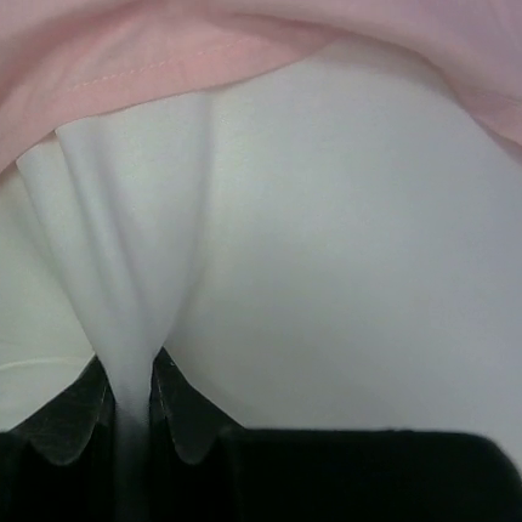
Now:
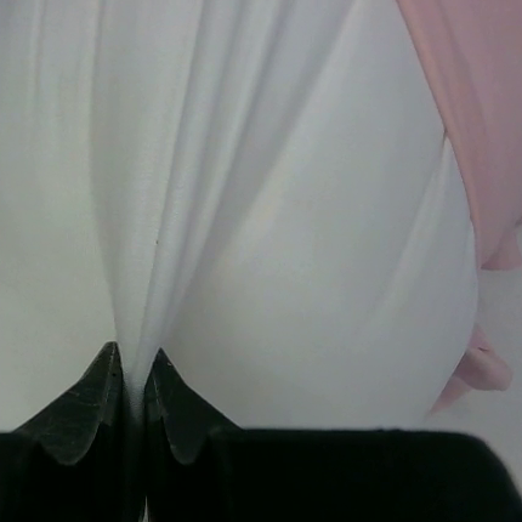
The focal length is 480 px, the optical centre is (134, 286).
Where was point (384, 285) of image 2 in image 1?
out of view
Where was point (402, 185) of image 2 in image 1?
hidden
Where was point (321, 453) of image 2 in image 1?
on the gripper
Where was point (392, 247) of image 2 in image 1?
hidden
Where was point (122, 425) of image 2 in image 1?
on the gripper
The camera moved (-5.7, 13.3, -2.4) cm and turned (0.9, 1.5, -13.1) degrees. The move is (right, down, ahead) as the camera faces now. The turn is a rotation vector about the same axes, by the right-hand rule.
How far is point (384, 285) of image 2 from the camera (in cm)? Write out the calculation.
Same point in image 1: out of view, so can't triangulate
Estimated depth: about 22.1 cm
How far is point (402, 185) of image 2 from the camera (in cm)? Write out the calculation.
Same point in image 1: hidden, so can't triangulate
Estimated depth: about 22.6 cm
